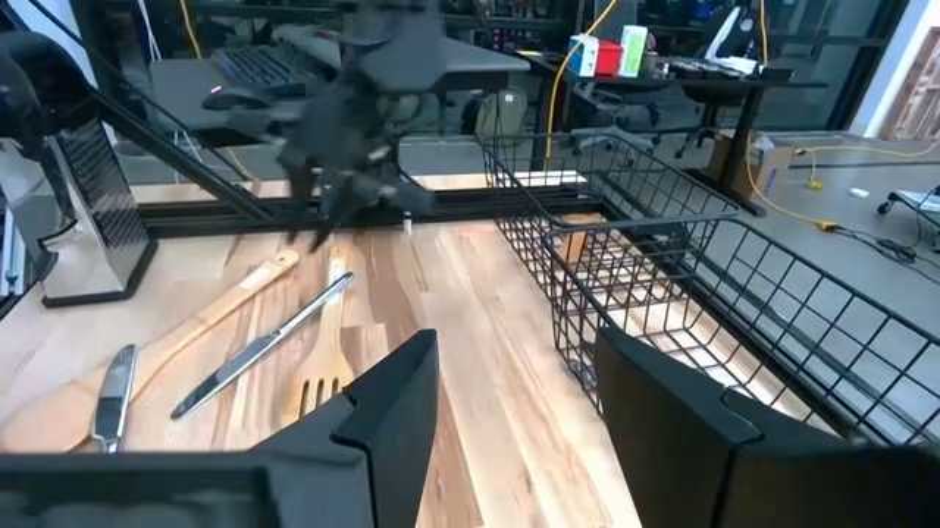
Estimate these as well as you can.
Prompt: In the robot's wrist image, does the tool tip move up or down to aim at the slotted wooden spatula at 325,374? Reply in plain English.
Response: Looks like down.

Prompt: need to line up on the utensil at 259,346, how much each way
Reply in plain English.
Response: Approximately 8.6 inches left and 6.8 inches down.

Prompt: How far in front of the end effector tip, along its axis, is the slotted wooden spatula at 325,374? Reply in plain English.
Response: 10.1 inches along the approach axis.

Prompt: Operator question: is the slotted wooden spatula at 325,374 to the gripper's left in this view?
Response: Yes

